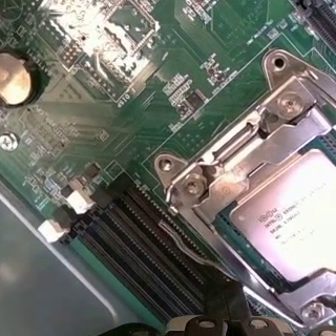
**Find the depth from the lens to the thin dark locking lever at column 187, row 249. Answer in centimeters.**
16.9

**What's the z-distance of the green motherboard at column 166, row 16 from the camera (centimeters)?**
14.3

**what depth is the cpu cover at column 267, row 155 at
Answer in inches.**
5.5

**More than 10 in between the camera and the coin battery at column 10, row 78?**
No.

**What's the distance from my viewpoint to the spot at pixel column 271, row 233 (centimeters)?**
14.9

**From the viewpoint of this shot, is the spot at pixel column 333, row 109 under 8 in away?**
Yes.

